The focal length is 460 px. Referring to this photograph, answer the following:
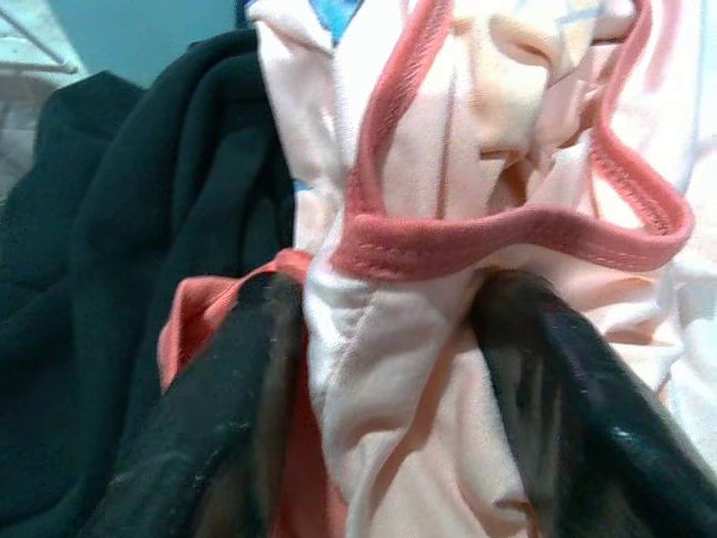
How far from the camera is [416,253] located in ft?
0.236

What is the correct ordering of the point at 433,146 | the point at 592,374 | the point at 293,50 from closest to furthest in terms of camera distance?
the point at 592,374, the point at 433,146, the point at 293,50

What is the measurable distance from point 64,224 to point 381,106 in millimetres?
115

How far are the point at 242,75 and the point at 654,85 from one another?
118 millimetres

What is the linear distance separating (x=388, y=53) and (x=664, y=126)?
79 millimetres

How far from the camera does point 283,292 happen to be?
0.083m

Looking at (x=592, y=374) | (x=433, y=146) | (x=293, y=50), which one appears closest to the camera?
(x=592, y=374)

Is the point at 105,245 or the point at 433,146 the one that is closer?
the point at 433,146

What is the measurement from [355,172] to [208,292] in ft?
0.138

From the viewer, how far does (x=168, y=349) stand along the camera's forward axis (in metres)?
0.084

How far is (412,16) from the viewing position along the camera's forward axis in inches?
3.74

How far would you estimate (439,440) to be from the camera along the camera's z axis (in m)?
0.087

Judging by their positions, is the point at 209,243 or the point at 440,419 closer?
the point at 440,419

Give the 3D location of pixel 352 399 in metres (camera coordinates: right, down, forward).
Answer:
(-0.001, 0.022, 0.077)

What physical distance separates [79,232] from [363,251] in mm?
99

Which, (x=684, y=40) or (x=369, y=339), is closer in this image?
(x=369, y=339)

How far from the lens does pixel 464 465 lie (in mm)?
82

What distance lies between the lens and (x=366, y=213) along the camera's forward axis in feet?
0.264

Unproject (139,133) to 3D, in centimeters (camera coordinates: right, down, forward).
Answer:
(-6.6, -4.1, 13.8)

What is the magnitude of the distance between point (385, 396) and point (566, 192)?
0.064 metres

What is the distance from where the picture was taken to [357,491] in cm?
7.9

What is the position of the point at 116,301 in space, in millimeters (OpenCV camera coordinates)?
(-66, 9, 125)

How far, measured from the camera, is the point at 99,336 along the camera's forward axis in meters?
0.120
